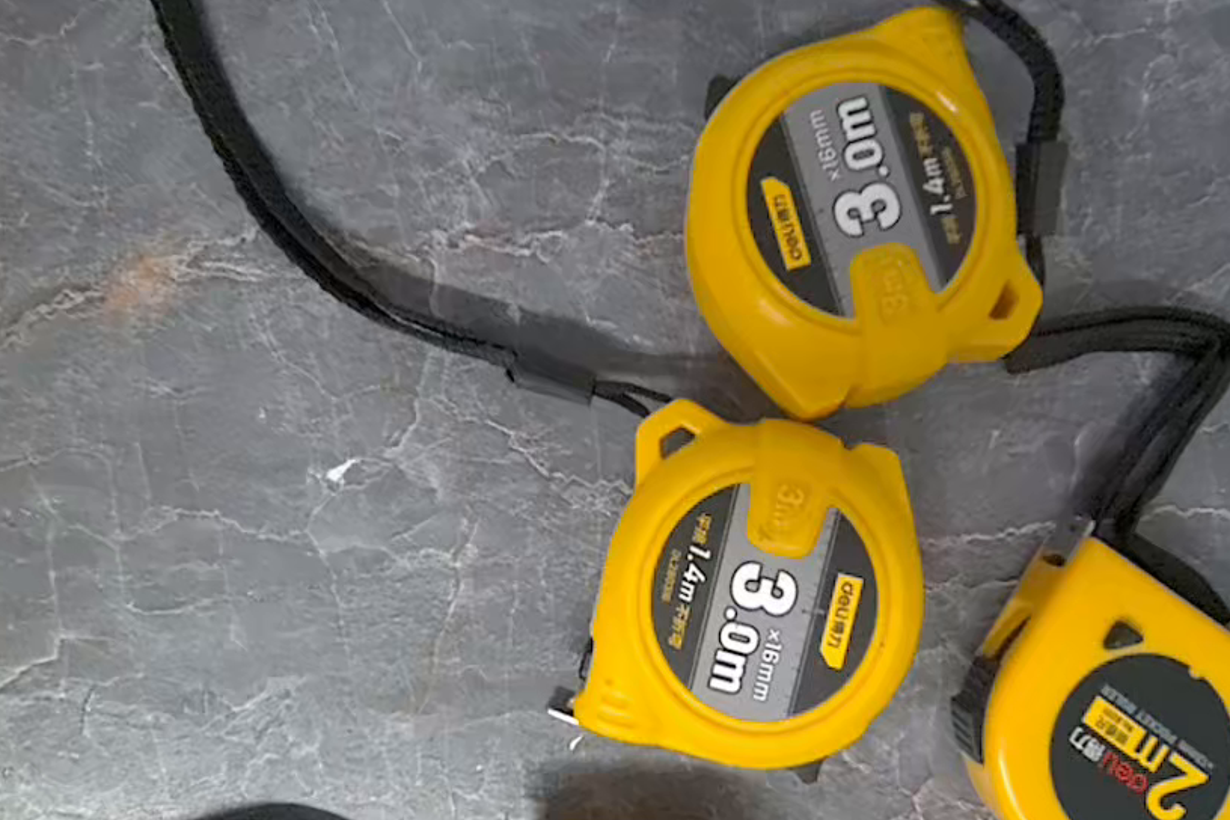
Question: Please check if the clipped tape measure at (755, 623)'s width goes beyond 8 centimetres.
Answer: no

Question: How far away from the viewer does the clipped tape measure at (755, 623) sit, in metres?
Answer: 0.183 metres

